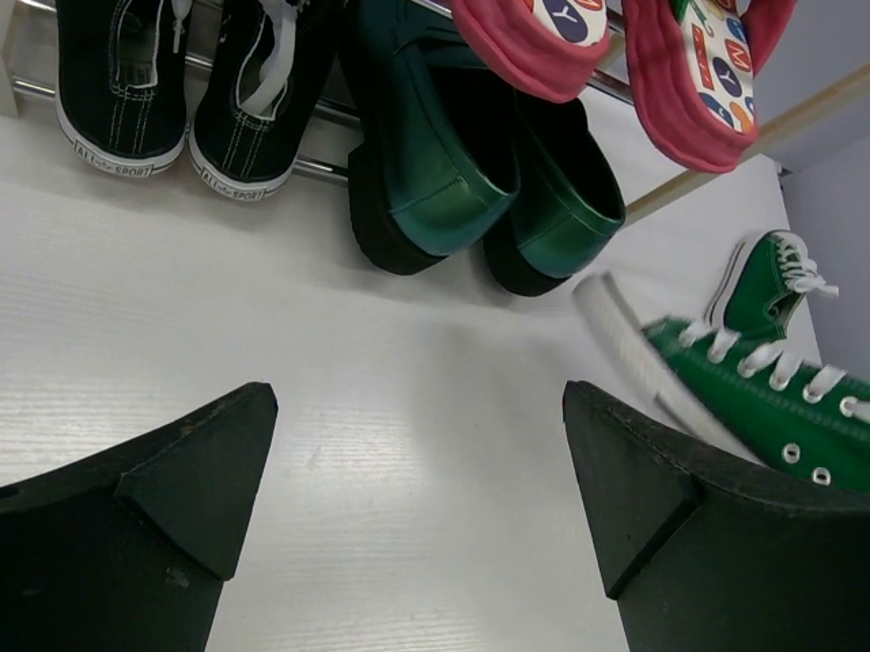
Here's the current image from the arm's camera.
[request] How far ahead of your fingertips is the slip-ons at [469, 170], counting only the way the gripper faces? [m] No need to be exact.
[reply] 0.19m along the approach axis.
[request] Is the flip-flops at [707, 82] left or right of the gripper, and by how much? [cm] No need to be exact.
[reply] From here, 15cm right.
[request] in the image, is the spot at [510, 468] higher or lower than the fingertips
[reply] In the image, the spot at [510, 468] appears lower than the fingertips.
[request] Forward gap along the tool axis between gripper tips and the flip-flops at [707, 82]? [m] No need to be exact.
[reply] I'd say 0.20m.
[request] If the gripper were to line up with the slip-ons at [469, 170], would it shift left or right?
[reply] It's right for the slip-ons at [469, 170].
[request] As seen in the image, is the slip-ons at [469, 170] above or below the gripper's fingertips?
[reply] In the image, the slip-ons at [469, 170] is above the gripper's fingertips.
